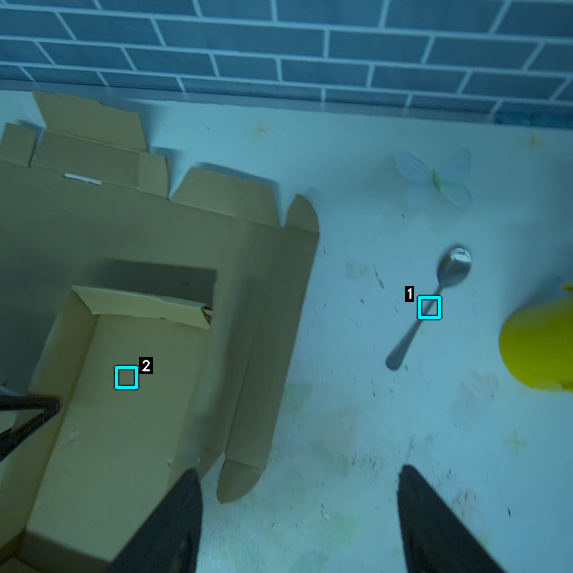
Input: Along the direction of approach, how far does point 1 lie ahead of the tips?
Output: Looks like 292mm.
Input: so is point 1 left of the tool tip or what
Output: no
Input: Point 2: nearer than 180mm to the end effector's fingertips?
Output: no
